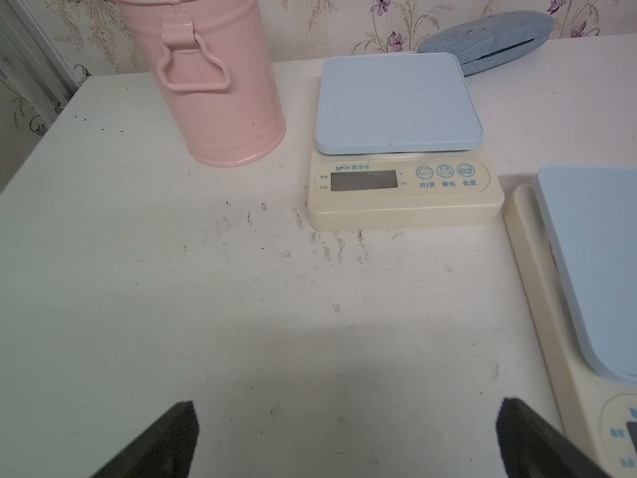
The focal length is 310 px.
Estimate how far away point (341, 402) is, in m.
0.16
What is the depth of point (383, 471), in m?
0.14
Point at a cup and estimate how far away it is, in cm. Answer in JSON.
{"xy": [223, 89], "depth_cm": 21.4}
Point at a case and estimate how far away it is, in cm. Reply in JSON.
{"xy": [485, 40], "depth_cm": 30.9}
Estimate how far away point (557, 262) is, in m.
0.16
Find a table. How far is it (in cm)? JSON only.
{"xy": [104, 303], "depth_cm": 19.7}
